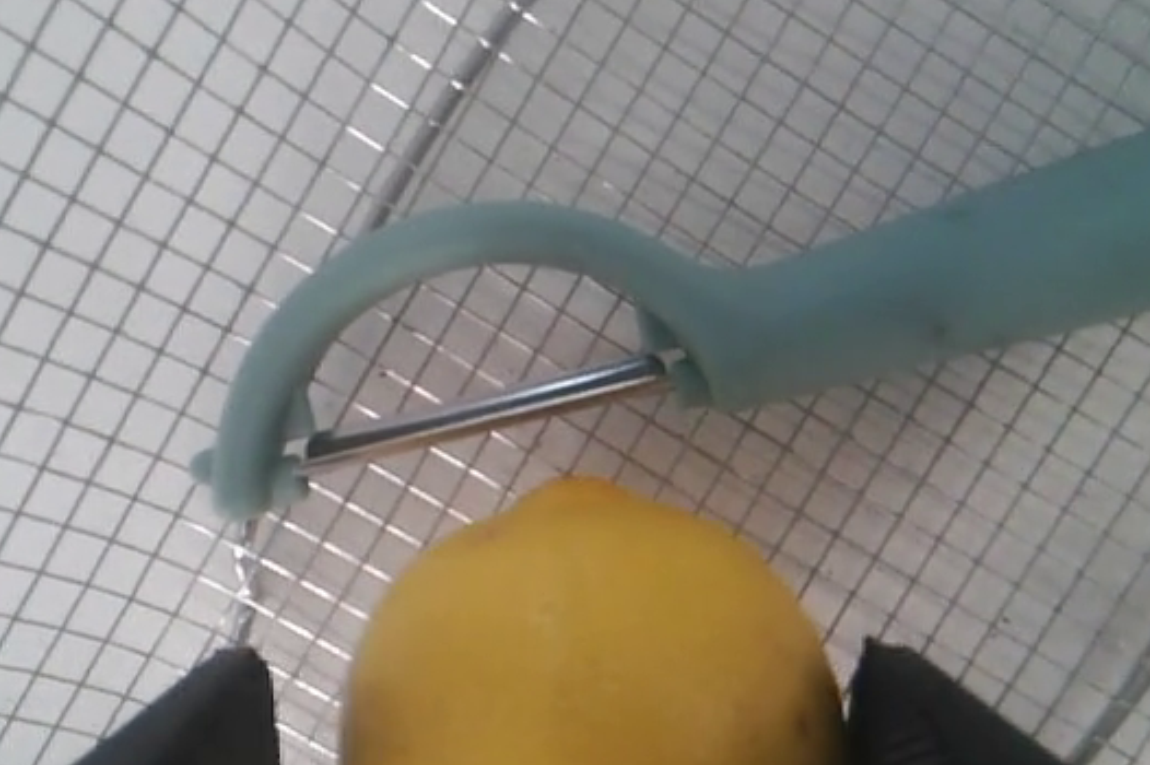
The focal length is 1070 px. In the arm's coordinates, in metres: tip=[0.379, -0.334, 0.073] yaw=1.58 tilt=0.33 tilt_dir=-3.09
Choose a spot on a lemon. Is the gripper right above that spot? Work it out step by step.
Lemon: pixel (595, 748)
Going straight down, the gripper lands at: (564, 723)
Error right in the picture: about 0.002 m
Error up in the picture: about 0.004 m
Picture right, in the arm's axes = (cos(yaw), sin(yaw)) = (cos(1.58), sin(1.58)) = (-0.009, 1.000)
Picture up, in the arm's axes = (-sin(yaw), cos(yaw)) = (-1.000, -0.009)
Move = error right * picture right + error up * picture up = 0.002 * (-0.009, 1.000) + 0.004 * (-1.000, -0.009) = (-0.004, 0.002) m
New position = tip + move = (0.379, -0.334) + (-0.004, 0.002) = (0.375, -0.332) m
Length of the move = sqrt((-0.004)^2 + 0.002^2) = 0.004 m
Lined up (within 0.02 m)? 0.004 < 0.02, so yes
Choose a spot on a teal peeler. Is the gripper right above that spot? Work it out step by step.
Teal peeler: pixel (906, 289)
Going straight down, the gripper lands at: (564, 723)
Error right in the picture: about 0.040 m
Error up in the picture: about 0.050 m
Picture right, in the arm's axes = (cos(yaw), sin(yaw)) = (cos(1.58), sin(1.58)) = (-0.009, 1.000)
Picture up, in the arm's axes = (-sin(yaw), cos(yaw)) = (-1.000, -0.009)
Move = error right * picture right + error up * picture up = 0.040 * (-0.009, 1.000) + 0.050 * (-1.000, -0.009) = (-0.050, 0.040) m
New position = tip + move = (0.379, -0.334) + (-0.050, 0.040) = (0.329, -0.294) m
Length of the move = sqrt((-0.050)^2 + 0.040^2) = 0.064 m
Lined up (within 0.02 m)? 0.064 >= 0.02, so no
